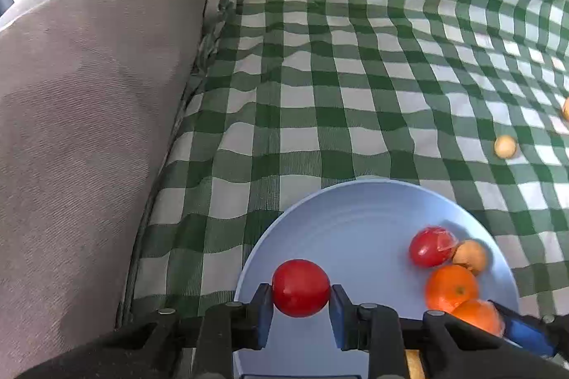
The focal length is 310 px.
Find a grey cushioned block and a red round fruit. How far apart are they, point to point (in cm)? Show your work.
Grey cushioned block: at (71, 127), depth ≈ 12.1 cm
Red round fruit: at (300, 287), depth ≈ 13.6 cm
Offset across the image ≈ 14.2 cm
Depth offset = 13.6 - 12.1 = 1.5 cm
Distance = √(offset across the image² + depth offset²) = √(14.2² + 1.5²) = 14.3 cm
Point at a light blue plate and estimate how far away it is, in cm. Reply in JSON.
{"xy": [344, 226], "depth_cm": 20.4}
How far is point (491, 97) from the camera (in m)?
0.299
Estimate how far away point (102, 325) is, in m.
0.133
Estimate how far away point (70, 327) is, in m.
0.100
